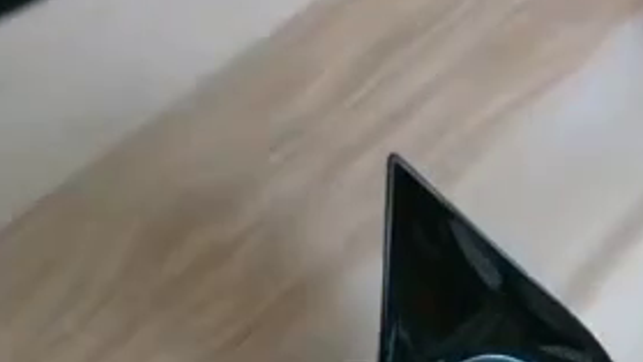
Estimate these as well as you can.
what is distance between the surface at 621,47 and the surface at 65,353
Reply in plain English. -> The surface at 621,47 and the surface at 65,353 sit about 144 mm from each other.
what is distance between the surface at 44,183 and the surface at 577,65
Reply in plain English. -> The surface at 44,183 and the surface at 577,65 sit about 121 mm from each other.
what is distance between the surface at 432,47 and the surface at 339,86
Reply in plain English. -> The surface at 432,47 and the surface at 339,86 sit about 23 mm from each other.
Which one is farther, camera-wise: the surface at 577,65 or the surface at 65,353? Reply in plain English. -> Of the surface at 577,65 and the surface at 65,353, the more remote from the camera is the surface at 577,65.
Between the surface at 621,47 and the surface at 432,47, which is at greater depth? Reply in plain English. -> Comparing the surface at 621,47 with the surface at 432,47, the object at greater depth is the surface at 621,47.
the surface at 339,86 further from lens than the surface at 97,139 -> yes
